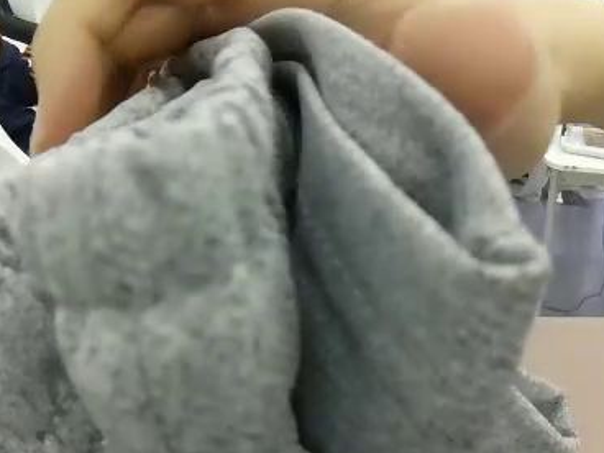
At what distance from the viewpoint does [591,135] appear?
5.713 ft

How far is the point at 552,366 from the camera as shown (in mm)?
693

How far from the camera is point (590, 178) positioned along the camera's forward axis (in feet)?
5.24

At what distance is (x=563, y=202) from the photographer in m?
3.89

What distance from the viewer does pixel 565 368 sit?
27.05 inches

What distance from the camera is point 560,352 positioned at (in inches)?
28.41

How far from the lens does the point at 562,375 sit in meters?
0.67
